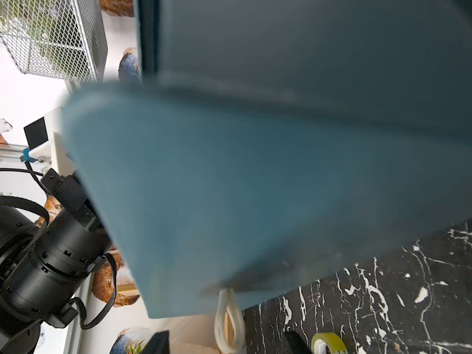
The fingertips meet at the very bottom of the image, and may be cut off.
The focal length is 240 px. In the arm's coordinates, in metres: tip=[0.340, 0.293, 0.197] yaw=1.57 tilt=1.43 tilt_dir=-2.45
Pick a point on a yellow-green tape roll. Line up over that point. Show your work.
Yellow-green tape roll: at (326, 342)
Spot straight below the gripper: (227, 343)
Gap right in the image ≈ -0.190 m, ignoring height (the point only appears right of the landing spot because of the viewpoint)
Gap up in the image ≈ -0.017 m
Image right, in the arm's axes = (cos(yaw), sin(yaw)) = (cos(1.57), sin(1.57)) = (0.001, 1.000)
Image up, in the arm's axes = (-sin(yaw), cos(yaw)) = (-1.000, 0.001)
Move = gap right * image right + gap up * image up = -0.190 * (0.001, 1.000) + (-0.017) * (-1.000, 0.001) = (0.017, -0.190) m
New position = tip + move = (0.340, 0.293) + (0.017, -0.190) = (0.357, 0.103) m
Distance to move = sqrt(0.017^2 + (-0.190)^2) = 0.191 m
Already lined up (within 0.02 m)? 0.191 >= 0.02, so no
